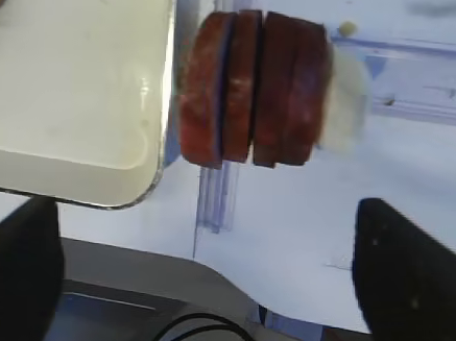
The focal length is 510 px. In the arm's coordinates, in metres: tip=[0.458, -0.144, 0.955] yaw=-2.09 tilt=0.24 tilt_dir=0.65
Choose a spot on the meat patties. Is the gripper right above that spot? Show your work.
Meat patties: at (240, 90)
Where the gripper would land: (249, 131)
Offset right in the picture: about -0.004 m
Offset up in the picture: about 0.016 m
Picture right, in the arm's axes = (cos(yaw), sin(yaw)) = (cos(-2.09), sin(-2.09)) = (-0.496, -0.868)
Picture up, in the arm's axes = (-sin(yaw), cos(yaw)) = (0.868, -0.496)
Move = offset right * picture right + offset up * picture up = -0.004 * (-0.496, -0.868) + 0.016 * (0.868, -0.496) = (0.016, -0.004) m
Target = tip + move = (0.458, -0.144) + (0.016, -0.004) = (0.474, -0.148) m
Distance to move = sqrt(0.016^2 + (-0.004)^2) = 0.016 m
Lined up (within 0.02 m)? 0.016 < 0.02, so yes
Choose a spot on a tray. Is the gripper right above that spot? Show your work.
Tray: at (61, 164)
Where the gripper would land: (249, 131)
Offset right in the picture: about -0.107 m
Offset up in the picture: about -0.047 m
Picture right, in the arm's axes = (cos(yaw), sin(yaw)) = (cos(-2.09), sin(-2.09)) = (-0.496, -0.868)
Picture up, in the arm's axes = (-sin(yaw), cos(yaw)) = (0.868, -0.496)
Move = offset right * picture right + offset up * picture up = -0.107 * (-0.496, -0.868) + (-0.047) * (0.868, -0.496) = (0.012, 0.116) m
Target = tip + move = (0.458, -0.144) + (0.012, 0.116) = (0.470, -0.028) m
Distance to move = sqrt(0.012^2 + 0.116^2) = 0.117 m
Lined up (within 0.02 m)? 0.117 >= 0.02, so no
